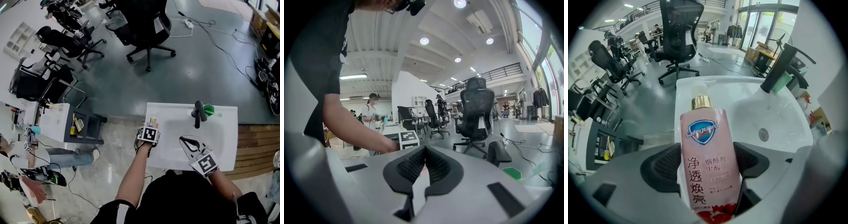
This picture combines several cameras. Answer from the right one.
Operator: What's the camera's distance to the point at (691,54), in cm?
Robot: 68.3 centimetres from the camera.
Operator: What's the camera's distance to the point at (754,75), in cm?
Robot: 129.3 centimetres from the camera.
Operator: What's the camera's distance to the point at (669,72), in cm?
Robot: 92.1 centimetres from the camera.
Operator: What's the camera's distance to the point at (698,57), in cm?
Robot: 156.7 centimetres from the camera.
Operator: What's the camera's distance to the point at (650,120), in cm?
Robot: 65.0 centimetres from the camera.
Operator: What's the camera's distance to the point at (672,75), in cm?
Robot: 105.3 centimetres from the camera.
